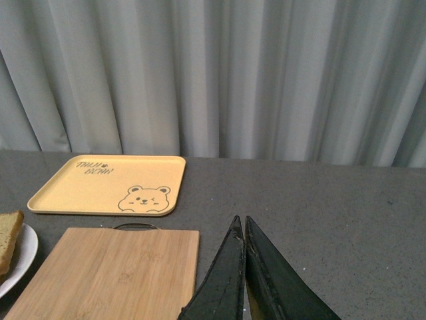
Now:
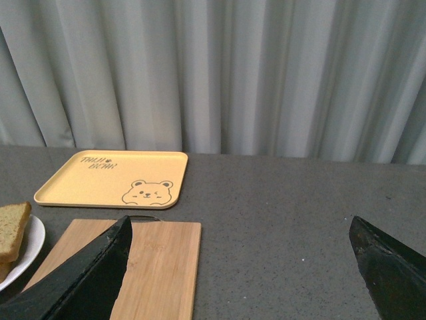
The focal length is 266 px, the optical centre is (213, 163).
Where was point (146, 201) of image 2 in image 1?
[143, 207]
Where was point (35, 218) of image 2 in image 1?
[28, 227]
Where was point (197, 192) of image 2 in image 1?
[195, 198]
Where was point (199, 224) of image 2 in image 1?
[197, 232]
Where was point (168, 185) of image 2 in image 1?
[166, 190]
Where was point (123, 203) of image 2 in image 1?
[119, 209]
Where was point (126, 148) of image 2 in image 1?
[122, 152]
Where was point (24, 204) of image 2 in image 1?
[16, 213]
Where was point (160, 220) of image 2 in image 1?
[157, 228]
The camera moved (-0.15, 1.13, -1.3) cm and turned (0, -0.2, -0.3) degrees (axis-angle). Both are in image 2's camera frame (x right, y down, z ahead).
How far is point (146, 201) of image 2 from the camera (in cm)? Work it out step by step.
Match in image 1: (143, 207)
Lens distortion: small
Corrected for the turn = (143, 207) rotated by (0, 0.2, 0.3) degrees = (144, 207)
Shift in y = 207 − 201 = 6 px, too small to triangulate
Depth by eye ≈ 55.6 cm
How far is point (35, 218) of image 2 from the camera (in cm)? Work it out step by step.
Match in image 1: (28, 227)
Lens distortion: small
Corrected for the turn = (28, 227) rotated by (0, 0.2, 0.3) degrees = (29, 226)
Shift in y = 226 − 218 = 8 px, too small to triangulate
Depth by eye ≈ 46.7 cm
